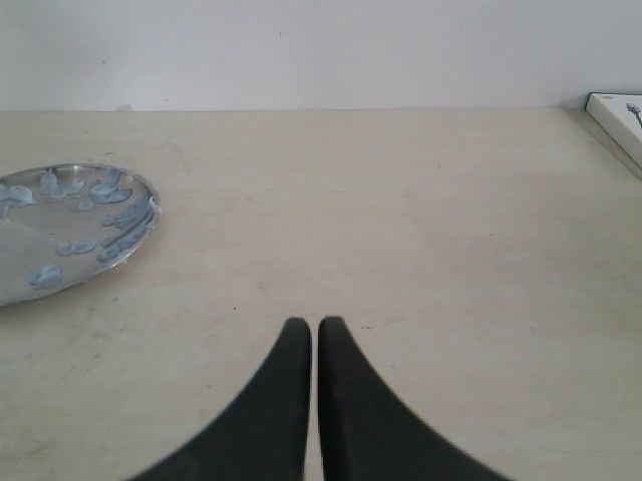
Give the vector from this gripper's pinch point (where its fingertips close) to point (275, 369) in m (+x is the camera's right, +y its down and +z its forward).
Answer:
(-0.007, -0.005, -0.031)

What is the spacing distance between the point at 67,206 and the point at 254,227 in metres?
0.179

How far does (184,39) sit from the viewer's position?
0.614m

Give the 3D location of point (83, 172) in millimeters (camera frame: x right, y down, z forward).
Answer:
(-238, -47, 504)

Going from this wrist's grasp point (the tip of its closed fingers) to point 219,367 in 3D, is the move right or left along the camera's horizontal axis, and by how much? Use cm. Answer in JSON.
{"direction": "left", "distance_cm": 6.5}

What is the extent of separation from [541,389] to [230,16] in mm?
515

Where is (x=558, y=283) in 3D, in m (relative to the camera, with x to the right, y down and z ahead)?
(0.191, 0.051, 0.398)

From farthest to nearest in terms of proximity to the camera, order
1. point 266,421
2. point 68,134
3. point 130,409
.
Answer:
point 68,134, point 130,409, point 266,421

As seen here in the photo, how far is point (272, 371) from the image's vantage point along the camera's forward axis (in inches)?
3.50

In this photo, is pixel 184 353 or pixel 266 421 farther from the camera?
pixel 184 353

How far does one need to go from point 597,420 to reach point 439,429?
9.6 centimetres

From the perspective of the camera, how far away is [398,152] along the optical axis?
1.908ft

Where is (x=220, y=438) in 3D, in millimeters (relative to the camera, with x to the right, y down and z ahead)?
(-14, 30, 68)

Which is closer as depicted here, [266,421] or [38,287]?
[266,421]

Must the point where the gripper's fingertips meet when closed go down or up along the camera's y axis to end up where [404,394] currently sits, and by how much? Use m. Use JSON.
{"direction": "down", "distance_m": 0.078}

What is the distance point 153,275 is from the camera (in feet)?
1.308

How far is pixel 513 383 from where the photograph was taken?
318 mm

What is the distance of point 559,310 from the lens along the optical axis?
37.3 centimetres

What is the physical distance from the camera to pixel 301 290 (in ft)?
1.269

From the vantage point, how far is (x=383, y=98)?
2.225ft

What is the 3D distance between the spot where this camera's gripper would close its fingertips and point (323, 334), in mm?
15

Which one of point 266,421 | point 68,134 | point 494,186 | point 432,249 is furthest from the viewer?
point 68,134

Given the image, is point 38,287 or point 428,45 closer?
point 38,287

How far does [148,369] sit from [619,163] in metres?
0.536

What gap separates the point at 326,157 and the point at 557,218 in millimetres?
248

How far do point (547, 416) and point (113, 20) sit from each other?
599 mm

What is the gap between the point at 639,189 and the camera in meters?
0.518
